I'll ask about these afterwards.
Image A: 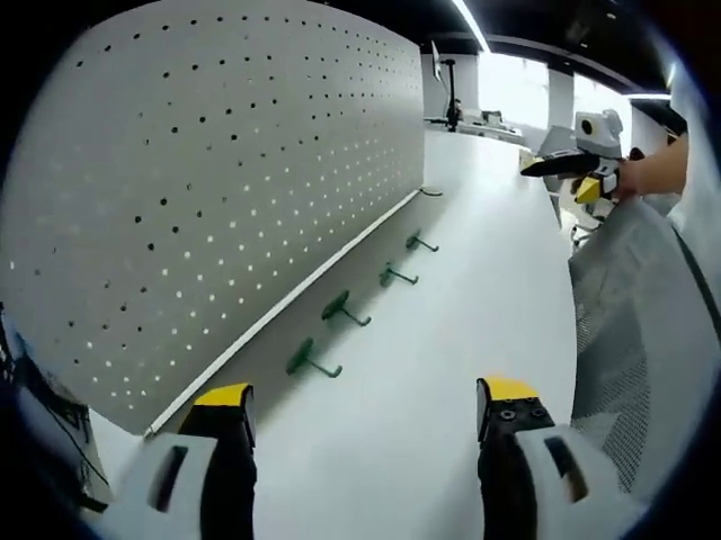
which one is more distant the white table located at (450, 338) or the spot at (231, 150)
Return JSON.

{"answer": "white table located at (450, 338)"}

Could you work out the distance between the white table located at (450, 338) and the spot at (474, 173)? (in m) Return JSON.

{"answer_m": 0.643}

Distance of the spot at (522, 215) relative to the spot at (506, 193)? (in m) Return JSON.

{"answer_m": 0.128}

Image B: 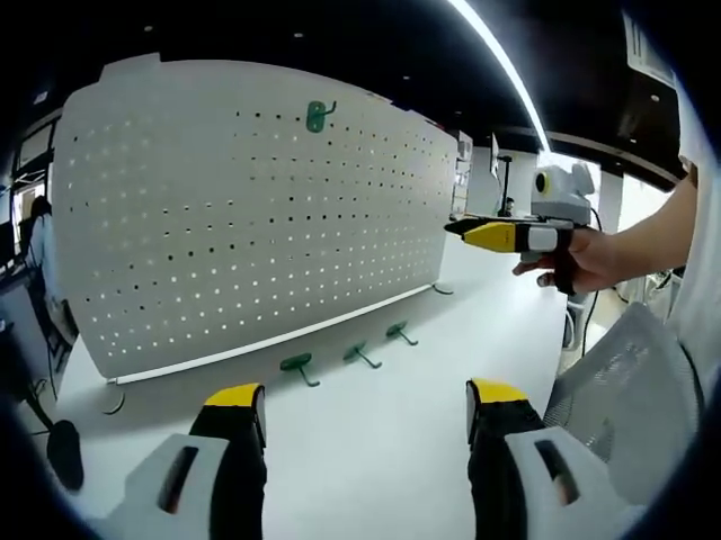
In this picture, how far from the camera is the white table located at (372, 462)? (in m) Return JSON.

{"answer_m": 0.175}

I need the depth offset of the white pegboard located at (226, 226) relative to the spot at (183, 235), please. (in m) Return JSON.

{"answer_m": 0.032}

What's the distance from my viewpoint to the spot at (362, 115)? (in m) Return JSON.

{"answer_m": 0.293}

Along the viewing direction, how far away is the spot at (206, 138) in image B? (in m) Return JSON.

{"answer_m": 0.180}

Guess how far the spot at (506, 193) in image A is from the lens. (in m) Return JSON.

{"answer_m": 0.530}

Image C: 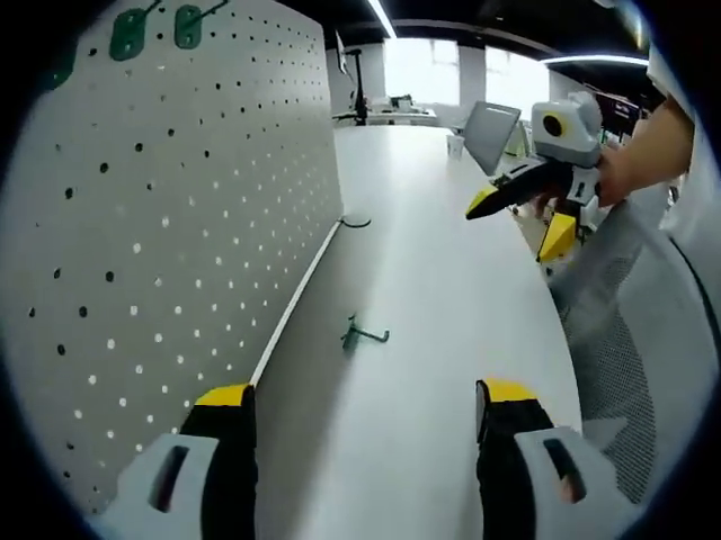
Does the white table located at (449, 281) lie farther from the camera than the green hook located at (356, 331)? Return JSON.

{"answer": true}

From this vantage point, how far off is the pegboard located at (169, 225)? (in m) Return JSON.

{"answer_m": 0.110}

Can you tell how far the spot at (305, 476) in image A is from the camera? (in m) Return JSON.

{"answer_m": 0.138}

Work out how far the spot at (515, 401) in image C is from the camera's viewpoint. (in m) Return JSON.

{"answer_m": 0.072}

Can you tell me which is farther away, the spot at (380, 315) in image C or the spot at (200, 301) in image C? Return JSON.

{"answer": "spot at (380, 315) in image C"}

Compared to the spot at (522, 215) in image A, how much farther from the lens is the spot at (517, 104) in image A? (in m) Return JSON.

{"answer_m": 2.723}

